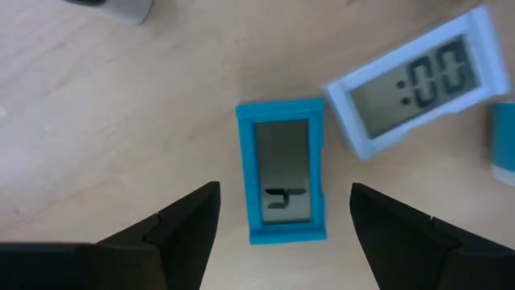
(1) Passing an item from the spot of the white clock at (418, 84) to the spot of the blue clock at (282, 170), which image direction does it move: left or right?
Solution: left
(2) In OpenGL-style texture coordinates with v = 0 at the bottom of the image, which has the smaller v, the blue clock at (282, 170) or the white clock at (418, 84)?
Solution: the blue clock
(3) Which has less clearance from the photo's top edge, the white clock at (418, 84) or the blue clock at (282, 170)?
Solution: the white clock
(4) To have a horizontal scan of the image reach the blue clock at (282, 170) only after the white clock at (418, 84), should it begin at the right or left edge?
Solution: right
